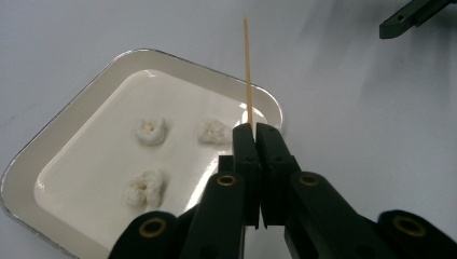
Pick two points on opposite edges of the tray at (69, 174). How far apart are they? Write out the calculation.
Physical span ≈ 15.2 cm
Edge pixels: (46, 239), (214, 71)
Apparent span = √((214 − 46)² + (239 − 71)²) = 238 px
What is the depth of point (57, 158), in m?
0.17
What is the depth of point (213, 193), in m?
0.06
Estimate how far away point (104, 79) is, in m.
0.19
